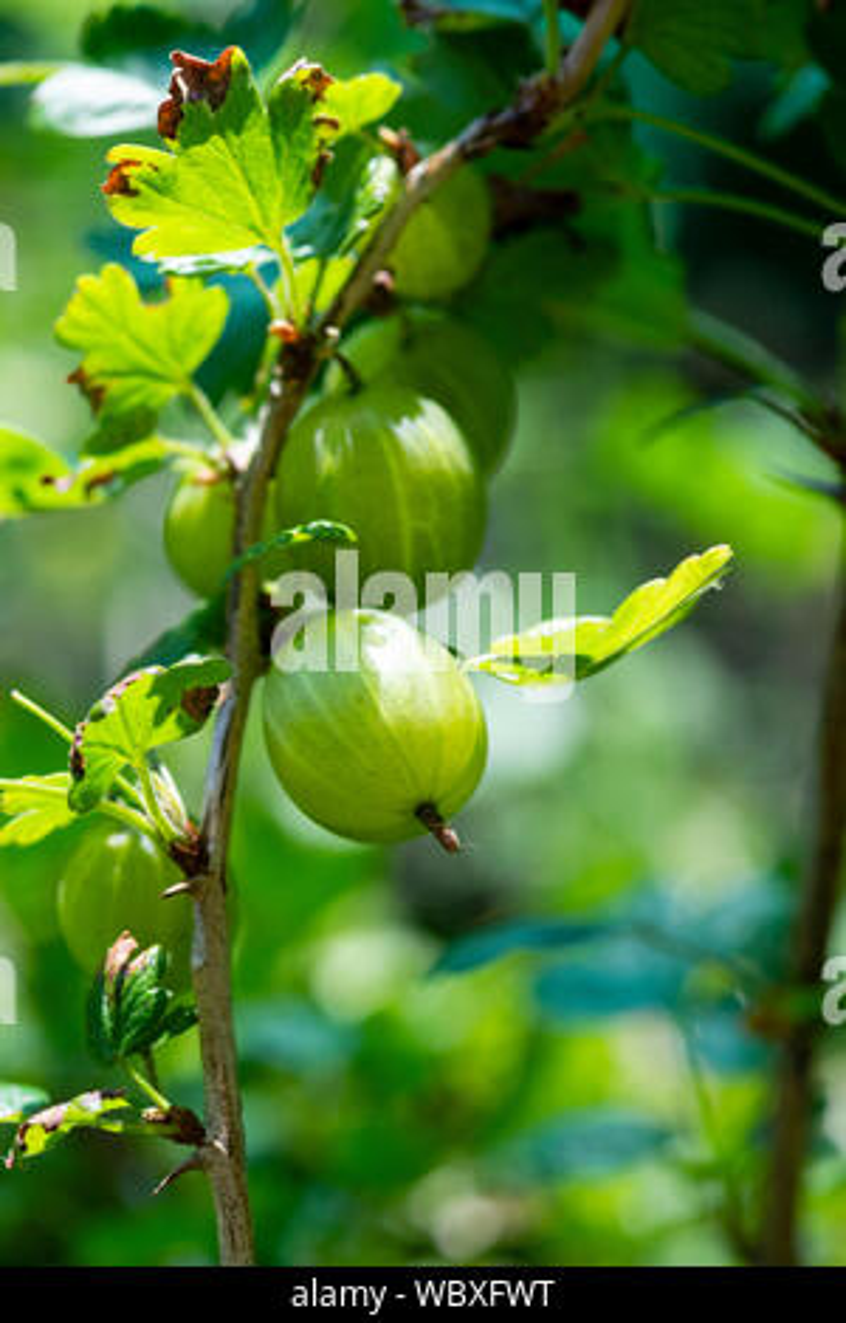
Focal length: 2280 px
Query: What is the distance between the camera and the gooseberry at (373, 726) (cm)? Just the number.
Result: 18.7
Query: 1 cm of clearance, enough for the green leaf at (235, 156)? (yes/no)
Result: No
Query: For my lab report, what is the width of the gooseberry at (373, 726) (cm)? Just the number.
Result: 1.8
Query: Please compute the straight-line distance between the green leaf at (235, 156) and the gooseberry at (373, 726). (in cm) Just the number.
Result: 4.8
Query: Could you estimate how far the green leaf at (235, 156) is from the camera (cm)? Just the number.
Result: 18.7
